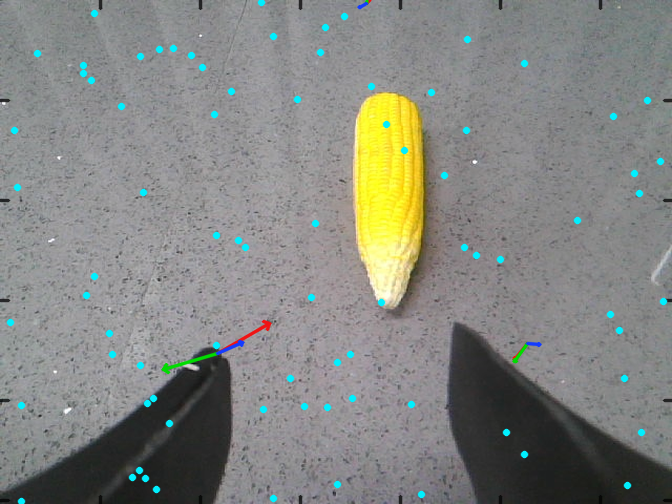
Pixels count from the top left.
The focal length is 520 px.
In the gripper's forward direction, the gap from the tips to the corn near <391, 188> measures twenty-two centimetres.
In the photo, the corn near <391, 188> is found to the right of the gripper.
